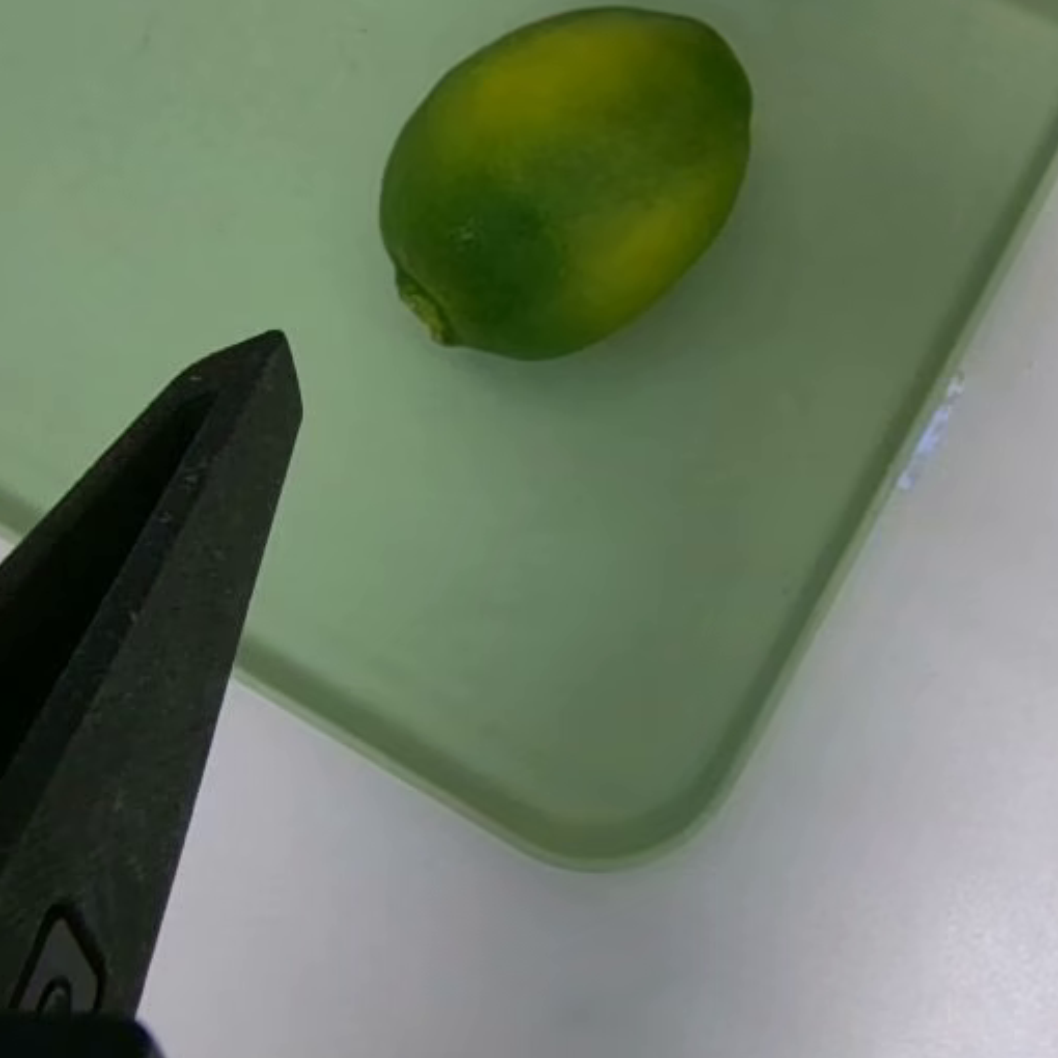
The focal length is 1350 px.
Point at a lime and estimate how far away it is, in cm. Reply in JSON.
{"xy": [567, 164], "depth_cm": 26.7}
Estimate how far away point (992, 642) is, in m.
0.306
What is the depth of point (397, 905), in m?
0.310
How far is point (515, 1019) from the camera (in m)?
0.304
